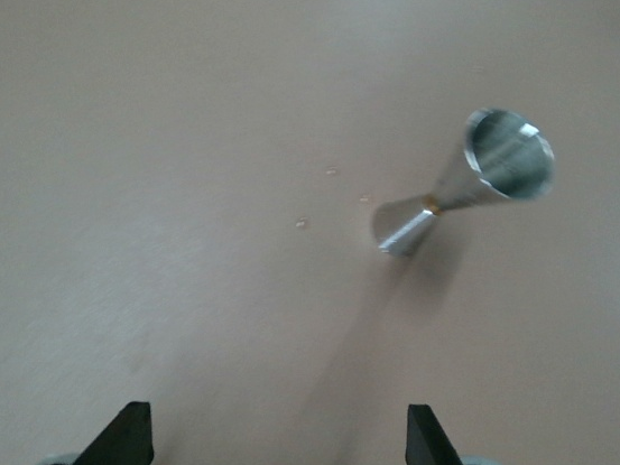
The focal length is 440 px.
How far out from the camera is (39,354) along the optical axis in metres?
0.220

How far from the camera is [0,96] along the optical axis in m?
0.257

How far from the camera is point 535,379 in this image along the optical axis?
0.990 feet

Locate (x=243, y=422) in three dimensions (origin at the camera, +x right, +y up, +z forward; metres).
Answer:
(-0.037, -0.106, 0.238)

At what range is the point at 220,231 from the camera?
0.270 m

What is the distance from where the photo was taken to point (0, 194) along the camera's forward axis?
24.0 centimetres

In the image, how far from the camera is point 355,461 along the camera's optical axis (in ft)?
0.816

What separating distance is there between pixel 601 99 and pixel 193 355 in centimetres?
44.0

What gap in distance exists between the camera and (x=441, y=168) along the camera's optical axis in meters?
0.337

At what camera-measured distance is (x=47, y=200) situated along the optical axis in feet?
0.806

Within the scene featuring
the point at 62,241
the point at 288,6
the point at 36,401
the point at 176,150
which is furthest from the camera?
the point at 288,6

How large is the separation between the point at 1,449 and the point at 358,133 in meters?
0.283

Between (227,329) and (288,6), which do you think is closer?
(227,329)

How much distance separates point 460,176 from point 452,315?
12.3 centimetres

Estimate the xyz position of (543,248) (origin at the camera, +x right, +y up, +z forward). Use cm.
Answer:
(18.4, -1.2, 34.2)

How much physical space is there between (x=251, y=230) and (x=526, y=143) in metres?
0.162

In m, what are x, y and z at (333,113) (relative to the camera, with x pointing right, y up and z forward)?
(0.017, 0.087, 0.323)

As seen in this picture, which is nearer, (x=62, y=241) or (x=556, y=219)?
(x=62, y=241)

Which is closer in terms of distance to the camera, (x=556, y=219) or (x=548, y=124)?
(x=556, y=219)

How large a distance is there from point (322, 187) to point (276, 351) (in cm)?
11.4

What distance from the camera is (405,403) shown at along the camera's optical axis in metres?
0.268

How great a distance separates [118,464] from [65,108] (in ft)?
0.735

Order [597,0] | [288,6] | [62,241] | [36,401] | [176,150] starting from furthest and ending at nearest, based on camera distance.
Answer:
[597,0] → [288,6] → [176,150] → [62,241] → [36,401]
